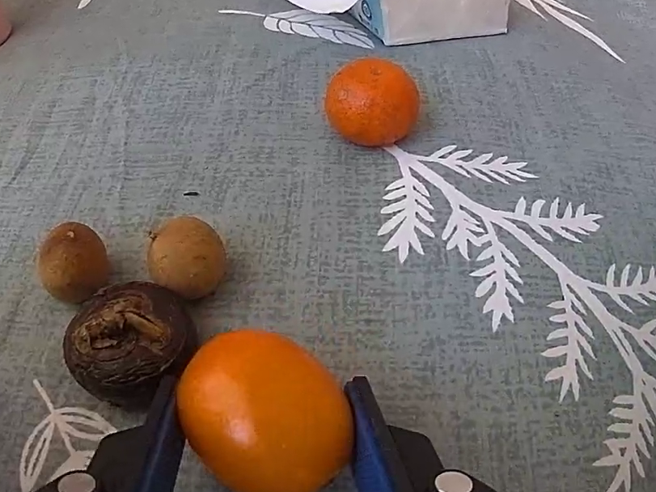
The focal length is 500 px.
In this image, is the orange at x=264, y=414 narrower than 0.1 metres? Yep.
